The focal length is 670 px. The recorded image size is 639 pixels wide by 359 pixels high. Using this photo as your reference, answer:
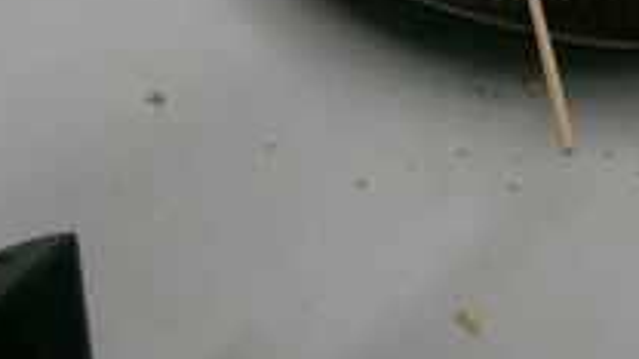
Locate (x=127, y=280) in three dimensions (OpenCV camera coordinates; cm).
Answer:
(-4.1, 2.2, 14.0)

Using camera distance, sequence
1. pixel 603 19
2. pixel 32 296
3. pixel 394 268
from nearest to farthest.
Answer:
pixel 32 296 → pixel 394 268 → pixel 603 19

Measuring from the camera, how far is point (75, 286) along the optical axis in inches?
3.48

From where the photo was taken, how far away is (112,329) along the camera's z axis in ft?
0.436

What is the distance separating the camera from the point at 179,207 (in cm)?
15.1

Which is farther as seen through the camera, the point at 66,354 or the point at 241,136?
the point at 241,136

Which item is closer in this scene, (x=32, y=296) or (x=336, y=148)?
(x=32, y=296)

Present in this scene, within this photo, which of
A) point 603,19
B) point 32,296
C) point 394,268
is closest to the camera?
point 32,296

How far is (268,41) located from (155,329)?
87 mm

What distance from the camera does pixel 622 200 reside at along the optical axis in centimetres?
15.8

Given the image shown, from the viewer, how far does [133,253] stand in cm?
14.4

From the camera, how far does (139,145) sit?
6.33 inches

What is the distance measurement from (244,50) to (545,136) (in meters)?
0.082

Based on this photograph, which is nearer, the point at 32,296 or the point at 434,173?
the point at 32,296

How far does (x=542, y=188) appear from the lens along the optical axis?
6.28 inches

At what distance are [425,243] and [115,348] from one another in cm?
7.0

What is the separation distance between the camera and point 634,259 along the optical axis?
0.149 meters

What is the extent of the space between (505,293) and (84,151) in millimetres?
102

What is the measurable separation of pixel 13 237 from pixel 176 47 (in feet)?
0.219

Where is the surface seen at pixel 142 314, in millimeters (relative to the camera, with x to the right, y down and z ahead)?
(-36, 28, 135)

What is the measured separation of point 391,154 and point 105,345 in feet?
0.258

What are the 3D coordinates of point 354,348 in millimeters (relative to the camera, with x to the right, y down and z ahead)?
(7, 34, 133)

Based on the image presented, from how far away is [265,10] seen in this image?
19.1cm
